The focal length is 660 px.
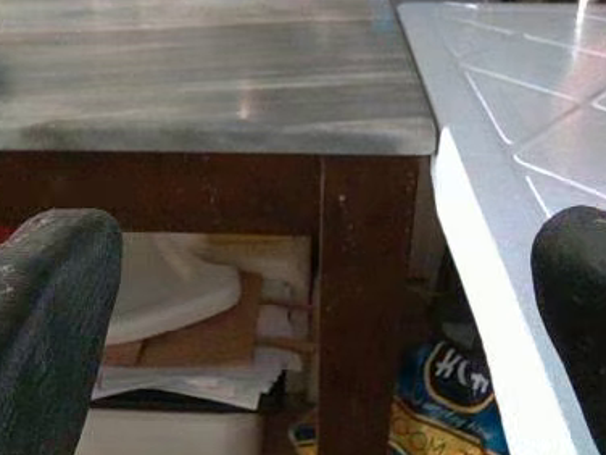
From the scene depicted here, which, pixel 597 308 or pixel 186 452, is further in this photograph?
pixel 186 452

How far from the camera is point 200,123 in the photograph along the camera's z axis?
15.35 inches

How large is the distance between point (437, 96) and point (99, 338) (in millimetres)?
372

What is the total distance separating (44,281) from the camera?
7.3 centimetres

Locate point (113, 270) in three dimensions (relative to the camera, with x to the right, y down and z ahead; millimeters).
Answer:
(-29, 6, 99)

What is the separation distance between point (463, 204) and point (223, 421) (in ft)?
2.068

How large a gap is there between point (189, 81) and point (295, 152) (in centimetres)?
10.8

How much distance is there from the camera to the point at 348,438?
57.0 centimetres

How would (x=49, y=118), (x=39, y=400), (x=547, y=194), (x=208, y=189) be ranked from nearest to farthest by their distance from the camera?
(x=39, y=400), (x=547, y=194), (x=49, y=118), (x=208, y=189)

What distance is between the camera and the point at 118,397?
85.9cm

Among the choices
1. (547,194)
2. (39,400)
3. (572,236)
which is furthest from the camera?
(547,194)

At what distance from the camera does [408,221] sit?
44.3cm

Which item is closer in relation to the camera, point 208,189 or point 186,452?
point 208,189

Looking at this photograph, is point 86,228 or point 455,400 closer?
point 86,228

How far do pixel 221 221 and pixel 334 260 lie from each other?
8.4 cm

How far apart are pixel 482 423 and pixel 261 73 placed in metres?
0.558

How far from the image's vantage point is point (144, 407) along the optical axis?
85.9 cm

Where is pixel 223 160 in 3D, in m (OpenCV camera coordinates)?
(-0.054, -0.045, 0.440)

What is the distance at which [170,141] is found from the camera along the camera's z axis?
391mm

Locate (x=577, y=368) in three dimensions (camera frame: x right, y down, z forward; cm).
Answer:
(3.7, 1.9, 9.0)

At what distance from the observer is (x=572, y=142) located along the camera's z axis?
365 mm

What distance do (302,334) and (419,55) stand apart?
19.87 inches

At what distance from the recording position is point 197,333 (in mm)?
908
